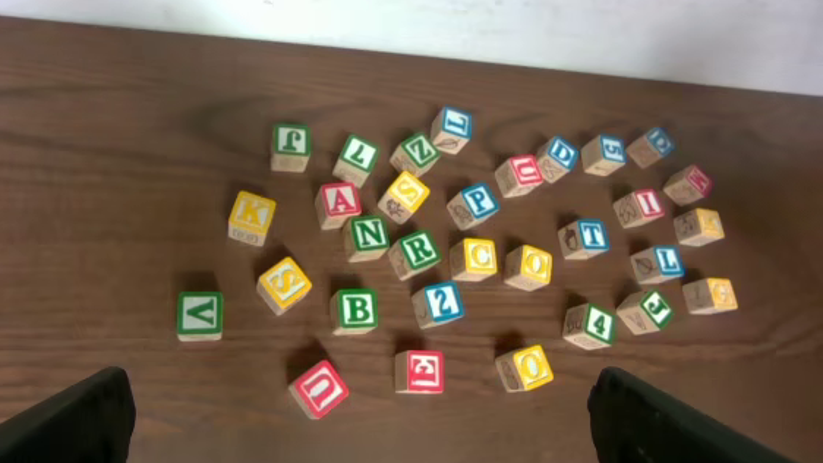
**Measured directly from the gripper's fingertips, is the red-lettered cube at [319, 389] more than 100 mm away?
A. No
B. Yes**
B.

**Starting at the red-lettered cube at [319, 389] in the picture, would you move down or up to reach the yellow cube at [284, 284]?
A. up
B. down**
A.

**is the yellow cube at [284, 284] sitting to the right of the fingers?
A. Yes
B. No**
B.

